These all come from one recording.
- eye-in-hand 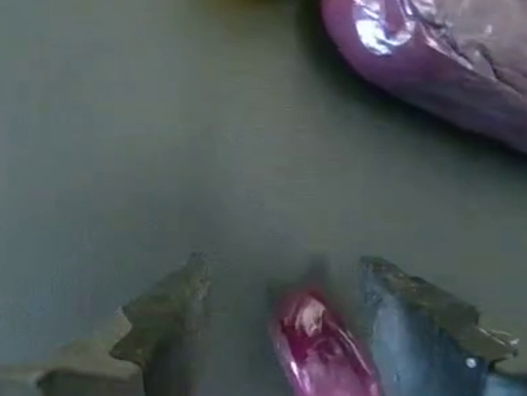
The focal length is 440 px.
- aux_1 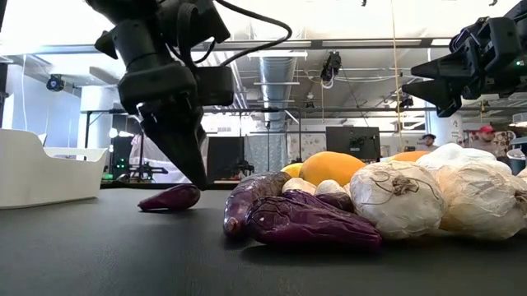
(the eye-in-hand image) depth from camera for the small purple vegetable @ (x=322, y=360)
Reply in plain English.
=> It's about 0.119 meters away.
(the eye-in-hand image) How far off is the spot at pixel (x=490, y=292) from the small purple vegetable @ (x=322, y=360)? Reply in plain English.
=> Roughly 0.064 meters.
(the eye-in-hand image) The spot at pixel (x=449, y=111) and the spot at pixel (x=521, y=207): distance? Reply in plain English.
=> My estimate is 0.046 meters.
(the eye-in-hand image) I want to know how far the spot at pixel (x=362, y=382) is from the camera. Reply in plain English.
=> Depth: 0.120 meters.
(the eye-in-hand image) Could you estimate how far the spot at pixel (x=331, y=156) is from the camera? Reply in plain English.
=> It's roughly 0.138 meters from the lens.
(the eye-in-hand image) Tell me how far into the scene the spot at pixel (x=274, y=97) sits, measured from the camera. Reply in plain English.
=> About 0.137 meters from the camera.
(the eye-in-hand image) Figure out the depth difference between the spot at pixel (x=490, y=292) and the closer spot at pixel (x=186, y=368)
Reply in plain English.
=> Estimated 0.063 meters.
